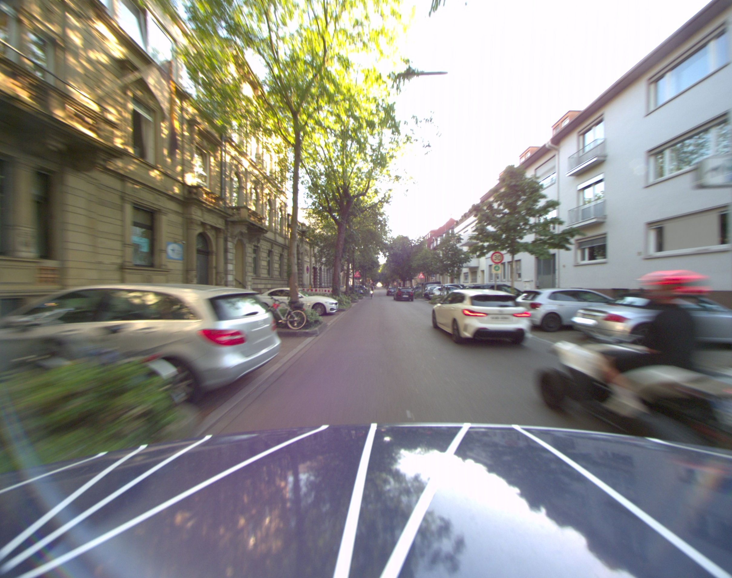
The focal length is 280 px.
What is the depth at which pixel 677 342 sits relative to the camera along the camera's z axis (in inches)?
80.3

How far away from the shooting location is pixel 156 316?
353 cm

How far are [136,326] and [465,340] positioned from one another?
604 cm

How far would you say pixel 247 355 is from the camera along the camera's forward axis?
3.84 metres

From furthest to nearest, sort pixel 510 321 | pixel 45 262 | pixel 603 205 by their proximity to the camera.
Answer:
pixel 603 205 → pixel 45 262 → pixel 510 321

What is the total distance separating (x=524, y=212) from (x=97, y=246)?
571 inches

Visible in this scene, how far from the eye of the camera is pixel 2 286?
6.43 meters

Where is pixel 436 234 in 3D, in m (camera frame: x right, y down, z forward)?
(16.88, -13.03, 64.74)

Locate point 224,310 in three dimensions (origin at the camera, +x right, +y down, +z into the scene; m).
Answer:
(-1.89, 0.29, 3.77)

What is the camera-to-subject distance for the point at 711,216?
9065 millimetres

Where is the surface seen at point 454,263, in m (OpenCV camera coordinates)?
(7.58, -2.14, 23.16)

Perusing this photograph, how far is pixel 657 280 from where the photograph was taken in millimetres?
10828

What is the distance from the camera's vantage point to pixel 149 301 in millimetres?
3606

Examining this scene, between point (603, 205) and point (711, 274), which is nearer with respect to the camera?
point (711, 274)

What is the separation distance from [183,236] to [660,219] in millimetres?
19842

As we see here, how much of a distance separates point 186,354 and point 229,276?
13309mm

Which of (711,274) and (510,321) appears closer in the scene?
(510,321)

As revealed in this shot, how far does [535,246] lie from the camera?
1149cm

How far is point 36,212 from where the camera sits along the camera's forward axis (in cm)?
745

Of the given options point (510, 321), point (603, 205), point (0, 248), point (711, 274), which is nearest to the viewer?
point (510, 321)

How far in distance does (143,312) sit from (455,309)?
21.9ft

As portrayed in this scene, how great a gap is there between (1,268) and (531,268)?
2475 centimetres
